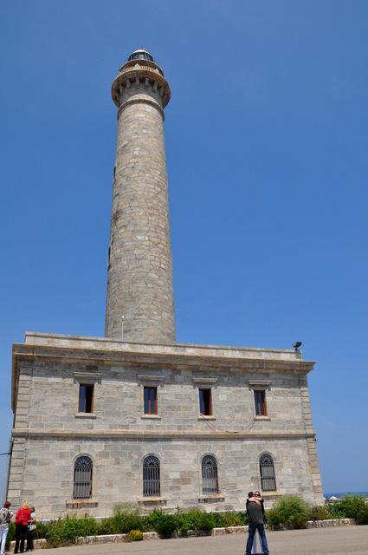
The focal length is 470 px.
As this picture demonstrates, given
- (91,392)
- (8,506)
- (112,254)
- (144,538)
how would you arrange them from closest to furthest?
(8,506)
(144,538)
(91,392)
(112,254)

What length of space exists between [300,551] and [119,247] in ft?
53.7

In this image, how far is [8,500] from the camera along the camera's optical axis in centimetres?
1606

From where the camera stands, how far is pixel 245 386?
2112 cm

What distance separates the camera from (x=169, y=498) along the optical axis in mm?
18250

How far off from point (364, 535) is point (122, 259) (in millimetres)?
15568

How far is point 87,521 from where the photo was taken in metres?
15.9

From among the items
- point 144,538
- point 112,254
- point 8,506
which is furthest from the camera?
point 112,254

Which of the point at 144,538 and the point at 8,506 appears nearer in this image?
the point at 8,506

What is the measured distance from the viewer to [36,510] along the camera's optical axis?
16.2 meters

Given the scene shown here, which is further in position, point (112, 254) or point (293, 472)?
point (112, 254)

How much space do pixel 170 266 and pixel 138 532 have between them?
42.2ft

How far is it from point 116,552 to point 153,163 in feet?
63.8

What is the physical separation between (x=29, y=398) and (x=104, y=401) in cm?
286

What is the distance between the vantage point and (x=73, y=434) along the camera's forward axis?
17.6m

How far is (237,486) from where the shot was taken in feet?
63.3

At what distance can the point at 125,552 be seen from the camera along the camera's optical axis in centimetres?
1233

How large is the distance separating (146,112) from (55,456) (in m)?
19.5

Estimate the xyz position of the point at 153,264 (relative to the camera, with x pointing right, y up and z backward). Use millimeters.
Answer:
(-1534, 636, -23672)

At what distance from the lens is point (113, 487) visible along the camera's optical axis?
57.7 ft

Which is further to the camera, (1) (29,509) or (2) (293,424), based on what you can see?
(2) (293,424)

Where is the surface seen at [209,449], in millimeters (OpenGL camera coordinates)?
(1042, -7134, -19406)

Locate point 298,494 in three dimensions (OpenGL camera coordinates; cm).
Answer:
(492, -934, -2012)
